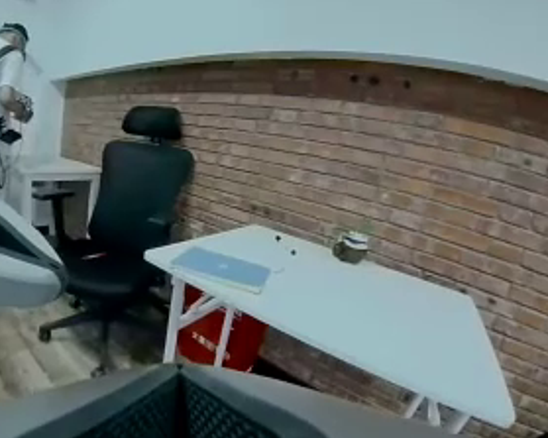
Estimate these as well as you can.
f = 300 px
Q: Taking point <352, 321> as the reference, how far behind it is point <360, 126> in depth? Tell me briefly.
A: Estimated 532 mm.
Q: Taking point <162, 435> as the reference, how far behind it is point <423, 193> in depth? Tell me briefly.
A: Estimated 983 mm.
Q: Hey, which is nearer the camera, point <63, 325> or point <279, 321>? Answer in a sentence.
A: Point <279, 321> is the nearer one.
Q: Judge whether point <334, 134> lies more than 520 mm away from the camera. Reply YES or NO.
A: YES
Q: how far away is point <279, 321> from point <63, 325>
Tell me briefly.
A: approx 1205 mm
